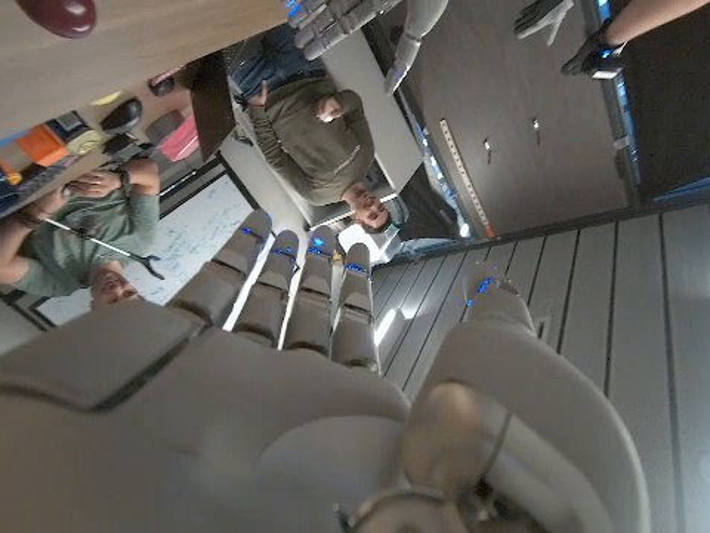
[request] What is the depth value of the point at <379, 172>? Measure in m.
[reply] 2.37 m
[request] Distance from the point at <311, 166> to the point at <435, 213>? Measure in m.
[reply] 1.27 m
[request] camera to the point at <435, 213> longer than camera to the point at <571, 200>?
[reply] yep
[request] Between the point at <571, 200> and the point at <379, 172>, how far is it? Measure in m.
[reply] 1.30 m
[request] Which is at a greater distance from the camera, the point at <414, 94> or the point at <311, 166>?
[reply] the point at <414, 94>
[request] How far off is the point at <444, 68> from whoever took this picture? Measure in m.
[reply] 2.04 m
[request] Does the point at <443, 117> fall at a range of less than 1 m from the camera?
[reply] nope
